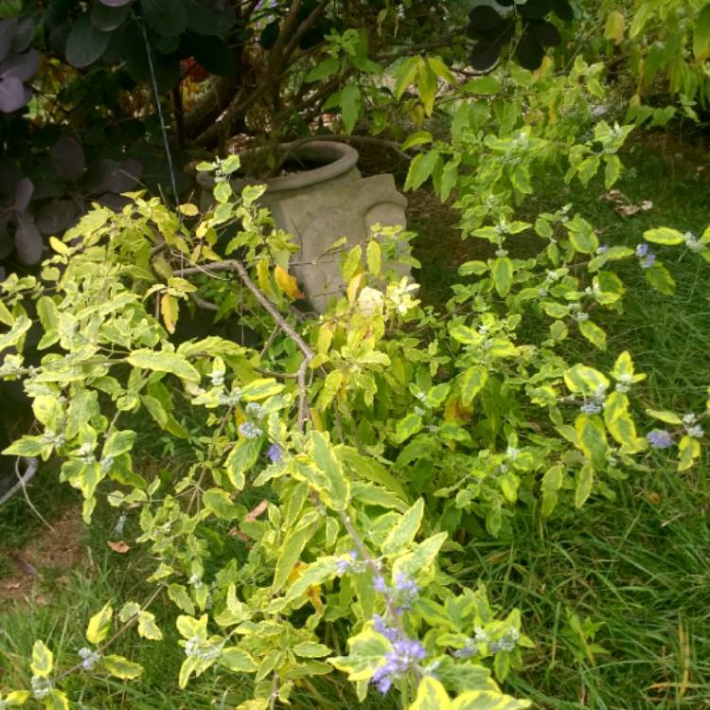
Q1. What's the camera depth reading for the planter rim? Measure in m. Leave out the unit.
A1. 2.03

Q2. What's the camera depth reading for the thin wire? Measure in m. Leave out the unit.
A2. 1.78

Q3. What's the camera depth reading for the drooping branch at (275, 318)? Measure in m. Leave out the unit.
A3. 1.41

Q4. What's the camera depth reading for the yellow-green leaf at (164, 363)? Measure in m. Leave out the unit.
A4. 1.18

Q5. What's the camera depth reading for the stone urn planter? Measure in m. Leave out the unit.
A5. 2.05

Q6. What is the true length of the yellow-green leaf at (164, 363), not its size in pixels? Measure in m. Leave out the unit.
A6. 0.07

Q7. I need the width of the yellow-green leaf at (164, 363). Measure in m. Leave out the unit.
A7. 0.02

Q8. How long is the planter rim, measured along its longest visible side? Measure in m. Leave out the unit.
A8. 0.27

